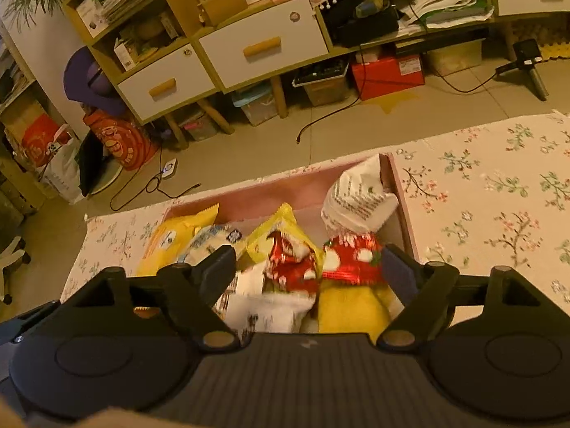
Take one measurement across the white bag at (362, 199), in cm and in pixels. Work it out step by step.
Real size ≈ 5.7 cm
Edge pixels: (321, 217), (387, 189)
Size in pixels = √((387 - 321)² + (217 - 189)²) = 72 px
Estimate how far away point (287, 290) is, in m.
0.202
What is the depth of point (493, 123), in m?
0.303
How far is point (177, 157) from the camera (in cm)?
117.9
